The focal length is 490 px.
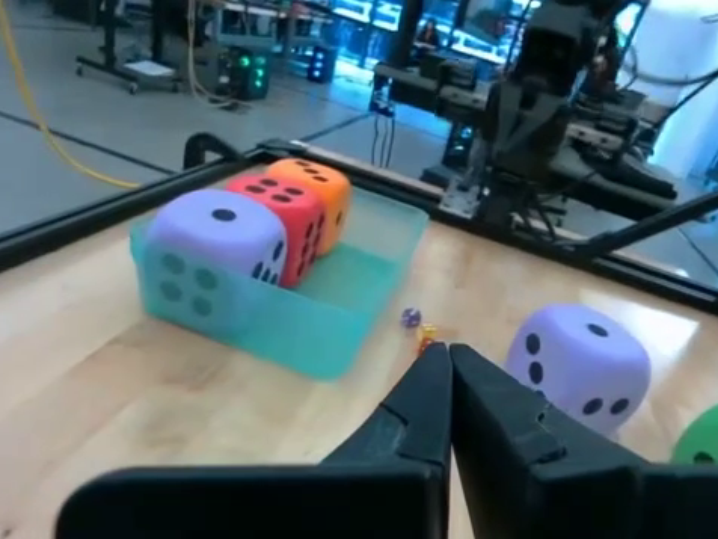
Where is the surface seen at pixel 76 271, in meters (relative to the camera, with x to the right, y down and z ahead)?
(-0.224, 0.001, 0.407)

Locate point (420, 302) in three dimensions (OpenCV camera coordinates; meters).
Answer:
(0.063, 0.034, 0.491)

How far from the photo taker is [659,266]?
73.8cm

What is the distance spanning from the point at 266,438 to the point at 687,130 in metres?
5.83

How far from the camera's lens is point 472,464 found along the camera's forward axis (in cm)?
8.1

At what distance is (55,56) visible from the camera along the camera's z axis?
435.4 cm

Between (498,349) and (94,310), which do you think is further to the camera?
(498,349)

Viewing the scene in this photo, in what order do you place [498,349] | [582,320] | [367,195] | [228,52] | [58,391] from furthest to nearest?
[228,52], [367,195], [498,349], [582,320], [58,391]

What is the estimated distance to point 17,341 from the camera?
1.077 ft

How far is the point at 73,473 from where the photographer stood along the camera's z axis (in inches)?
10.10

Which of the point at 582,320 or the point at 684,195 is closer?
the point at 582,320

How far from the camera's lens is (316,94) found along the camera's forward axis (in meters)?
5.38

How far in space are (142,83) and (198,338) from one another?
4.34m

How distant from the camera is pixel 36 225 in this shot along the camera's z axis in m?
0.42

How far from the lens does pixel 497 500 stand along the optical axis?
0.07 m

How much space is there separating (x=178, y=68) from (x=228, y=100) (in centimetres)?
50.5

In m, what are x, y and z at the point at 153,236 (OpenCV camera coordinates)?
(-0.136, -0.022, 0.338)

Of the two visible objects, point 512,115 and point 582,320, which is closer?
point 582,320

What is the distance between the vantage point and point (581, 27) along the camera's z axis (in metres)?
0.39

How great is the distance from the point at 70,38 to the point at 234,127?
246.1cm

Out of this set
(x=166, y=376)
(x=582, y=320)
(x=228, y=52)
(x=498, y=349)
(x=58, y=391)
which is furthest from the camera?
(x=228, y=52)

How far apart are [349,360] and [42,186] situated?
249.1 centimetres

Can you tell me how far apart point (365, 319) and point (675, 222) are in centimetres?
53.4
